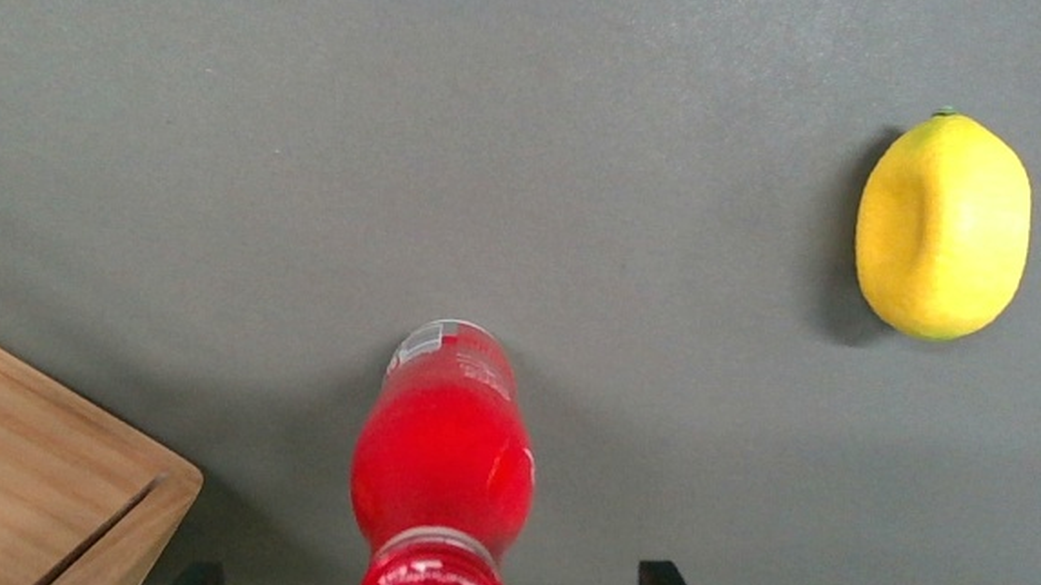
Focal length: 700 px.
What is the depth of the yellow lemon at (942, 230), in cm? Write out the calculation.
Physical size ≈ 8.9 cm
Edge pixels: (942, 109), (942, 340)
Size in the image = 340 - 109 = 231 px
Distance = focal length × physical size / size in the image = 700 × 8.9 / 231 = 27.0 cm
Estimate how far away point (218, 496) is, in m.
0.31
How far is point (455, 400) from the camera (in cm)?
19.2
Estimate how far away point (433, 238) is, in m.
0.29
